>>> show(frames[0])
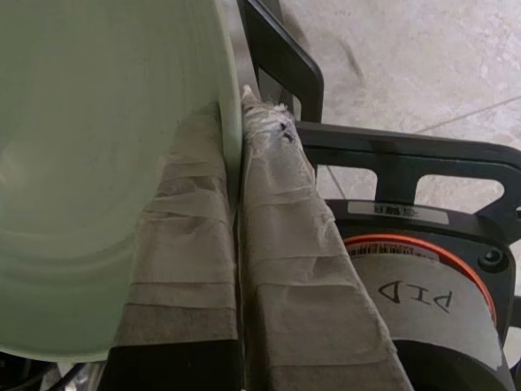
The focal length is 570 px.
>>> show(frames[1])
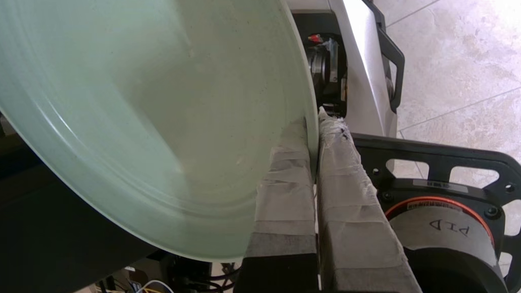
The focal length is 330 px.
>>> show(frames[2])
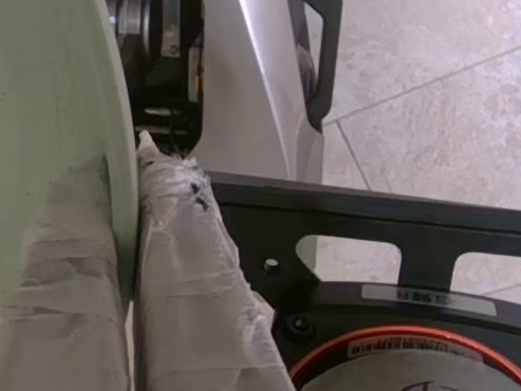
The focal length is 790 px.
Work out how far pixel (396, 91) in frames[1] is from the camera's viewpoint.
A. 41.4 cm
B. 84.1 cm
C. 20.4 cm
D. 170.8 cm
B.

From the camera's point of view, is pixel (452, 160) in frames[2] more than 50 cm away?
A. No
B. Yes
B.

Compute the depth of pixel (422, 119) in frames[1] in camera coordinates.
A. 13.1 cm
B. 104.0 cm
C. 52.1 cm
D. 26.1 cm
B.

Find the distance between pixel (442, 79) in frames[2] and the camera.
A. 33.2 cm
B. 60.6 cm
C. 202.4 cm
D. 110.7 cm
D.

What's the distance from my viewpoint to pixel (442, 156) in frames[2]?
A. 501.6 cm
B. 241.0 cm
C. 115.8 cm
C.

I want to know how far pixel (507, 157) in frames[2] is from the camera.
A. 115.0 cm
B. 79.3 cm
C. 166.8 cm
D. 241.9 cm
A.

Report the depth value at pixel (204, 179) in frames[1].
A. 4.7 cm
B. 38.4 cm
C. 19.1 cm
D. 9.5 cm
C.

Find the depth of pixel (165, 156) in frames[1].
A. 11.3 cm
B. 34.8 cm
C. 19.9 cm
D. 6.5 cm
C.

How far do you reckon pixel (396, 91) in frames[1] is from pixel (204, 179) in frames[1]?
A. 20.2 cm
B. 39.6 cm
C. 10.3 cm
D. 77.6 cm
D.

